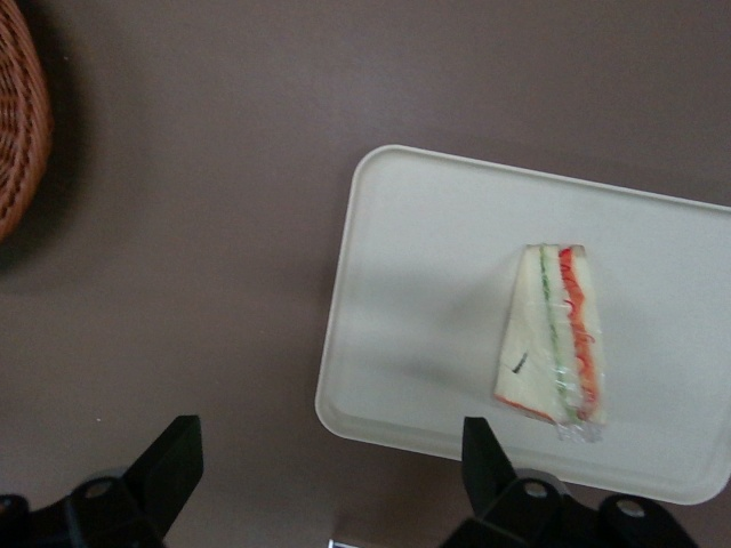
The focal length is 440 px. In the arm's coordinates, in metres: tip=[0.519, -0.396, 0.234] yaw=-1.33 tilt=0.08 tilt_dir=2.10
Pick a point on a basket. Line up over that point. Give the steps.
Basket: at (24, 94)
Where the gripper would land: (373, 289)
Offset right in the picture ≈ -0.253 m
Offset up in the picture ≈ 0.159 m
Picture right, in the arm's axes = (cos(yaw), sin(yaw)) = (cos(-1.33), sin(-1.33)) = (0.238, -0.971)
Picture up, in the arm's axes = (-sin(yaw), cos(yaw)) = (0.971, 0.238)
Move = offset right * picture right + offset up * picture up = -0.253 * (0.238, -0.971) + 0.159 * (0.971, 0.238) = (0.094, 0.284) m
New position = tip + move = (0.519, -0.396) + (0.094, 0.284) = (0.613, -0.112) m
Distance to move = sqrt(0.094^2 + 0.284^2) = 0.299 m
Lined up before the move (within 0.02 m)? 0.299 >= 0.02, so no
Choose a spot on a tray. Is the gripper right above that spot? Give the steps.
Tray: at (440, 225)
Where the gripper would land: (373, 289)
Offset right in the picture ≈ 0.057 m
Offset up in the picture ≈ 0.056 m
Picture right, in the arm's axes = (cos(yaw), sin(yaw)) = (cos(-1.33), sin(-1.33)) = (0.238, -0.971)
Picture up, in the arm's axes = (-sin(yaw), cos(yaw)) = (0.971, 0.238)
Move = offset right * picture right + offset up * picture up = 0.057 * (0.238, -0.971) + 0.056 * (0.971, 0.238) = (0.068, -0.042) m
New position = tip + move = (0.519, -0.396) + (0.068, -0.042) = (0.587, -0.438) m
Distance to move = sqrt(0.068^2 + (-0.042)^2) = 0.080 m
Lined up (within 0.02 m)? 0.080 >= 0.02, so no
